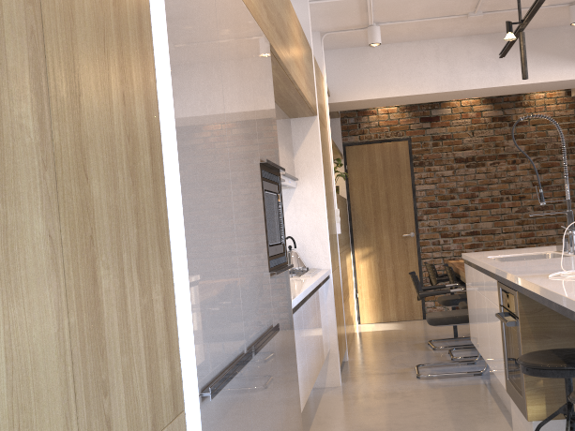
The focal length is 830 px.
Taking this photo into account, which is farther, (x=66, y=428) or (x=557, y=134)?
(x=557, y=134)

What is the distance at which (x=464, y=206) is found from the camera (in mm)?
9578

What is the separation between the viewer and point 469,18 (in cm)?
700

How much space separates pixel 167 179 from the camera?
5.58 ft

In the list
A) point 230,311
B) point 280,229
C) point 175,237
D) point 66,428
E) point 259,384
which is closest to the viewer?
point 66,428

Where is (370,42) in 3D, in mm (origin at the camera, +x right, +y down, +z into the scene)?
(701, -1465, 7062)

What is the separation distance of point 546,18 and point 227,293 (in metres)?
6.07

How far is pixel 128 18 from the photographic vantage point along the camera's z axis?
1.53 m

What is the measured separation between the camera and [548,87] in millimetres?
8136

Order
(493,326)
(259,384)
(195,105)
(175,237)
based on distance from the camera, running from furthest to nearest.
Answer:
(493,326) → (259,384) → (195,105) → (175,237)

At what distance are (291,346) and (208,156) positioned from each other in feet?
4.90

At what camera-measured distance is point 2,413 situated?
3.01 feet

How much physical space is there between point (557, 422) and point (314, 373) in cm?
167

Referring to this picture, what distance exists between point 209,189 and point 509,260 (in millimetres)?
3378

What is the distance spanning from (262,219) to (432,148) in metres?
6.96

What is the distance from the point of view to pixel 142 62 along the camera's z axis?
160 centimetres

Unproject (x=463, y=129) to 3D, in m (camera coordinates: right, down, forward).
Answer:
(2.04, -0.99, 9.58)

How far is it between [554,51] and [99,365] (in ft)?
24.0

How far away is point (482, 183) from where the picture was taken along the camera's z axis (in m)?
9.55

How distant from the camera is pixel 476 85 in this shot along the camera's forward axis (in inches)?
309

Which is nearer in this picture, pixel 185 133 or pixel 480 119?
pixel 185 133

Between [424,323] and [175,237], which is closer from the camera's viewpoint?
[175,237]

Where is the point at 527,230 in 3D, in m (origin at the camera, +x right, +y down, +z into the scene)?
(2.77, 0.18, 9.49)
